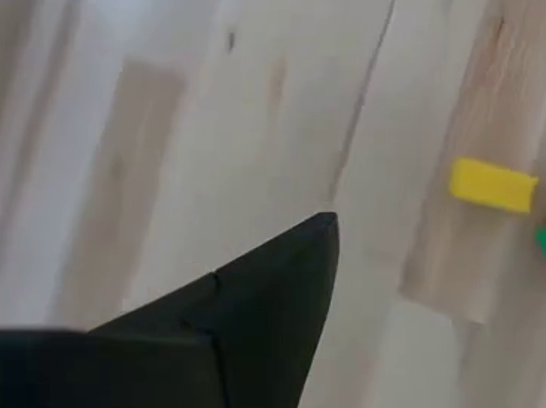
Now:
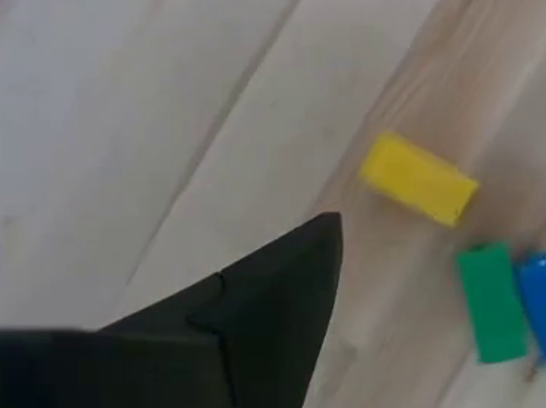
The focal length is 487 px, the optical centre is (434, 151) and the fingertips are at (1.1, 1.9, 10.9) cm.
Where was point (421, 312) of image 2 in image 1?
[522, 284]
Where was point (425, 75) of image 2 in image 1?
[477, 106]
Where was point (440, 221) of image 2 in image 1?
[518, 212]
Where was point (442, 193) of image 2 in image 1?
[513, 191]
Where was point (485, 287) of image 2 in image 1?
out of view
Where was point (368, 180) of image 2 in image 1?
[456, 195]
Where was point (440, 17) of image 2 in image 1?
[477, 58]
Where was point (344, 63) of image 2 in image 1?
[416, 113]
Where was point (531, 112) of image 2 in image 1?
out of view
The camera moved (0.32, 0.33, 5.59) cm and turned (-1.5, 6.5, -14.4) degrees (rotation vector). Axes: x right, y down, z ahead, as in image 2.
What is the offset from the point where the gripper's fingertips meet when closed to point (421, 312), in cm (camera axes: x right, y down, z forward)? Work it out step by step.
Same point in image 1: (522, 284)
Lens distortion: small
Without the rotation = (522, 284) rotated by (1.5, -6.5, 14.4) degrees = (433, 280)
Disparity in y = 280 - 312 = -32 px
Pixels from centre = 280 - 151 = 129 px
Depth = (focal length · move down - pixels from centre · move ahead) / disparity = (487 · 0.33 - 129 · 5.59) / (-32) = (160.71 - 721.11) / (-32) = -560.4 / (-32) = 17.5 cm
Right of the camera = (x - centre x) · depth / focal length = (421 - 434) · 17.5 / 487 = -0.5 cm
Down from the camera = (y - centre y) · depth / focal length = (312 - 151) · 17.5 / 487 = 5.8 cm
From the fingertips = (right, down, depth) - fingertips = (-0.5, 5.8, 17.5) - (1.1, 1.9, 10.9) = (-1.6, 3.9, 6.6) cm
If I closed now, would that point be between the fingertips? no
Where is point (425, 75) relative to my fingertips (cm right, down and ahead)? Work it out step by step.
Same point in image 1: (477, 106)
Lens distortion: small
Without the rotation = (477, 106) rotated by (1.5, -6.5, 14.4) degrees = (434, 99)
Disparity in y = 99 - 75 = 24 px
Pixels from centre = 99 - 151 = -52 px
Depth = (focal length · move down - pixels from centre · move ahead) / disparity = (487 · 0.33 - (-52) · 5.59) / 24 = (160.71 - (-290.68)) / 24 = 451.39 / 24 = 18.8 cm
Right of the camera = (x - centre x) · depth / focal length = (425 - 434) · 18.8 / 487 = -0.3 cm
Down from the camera = (y - centre y) · depth / focal length = (75 - 151) · 18.8 / 487 = -2.9 cm
From the fingertips = (right, down, depth) - fingertips = (-0.3, -2.9, 18.8) - (1.1, 1.9, 10.9) = (-1.4, -4.8, 7.9) cm
If I closed now, would that point be between the fingertips? no
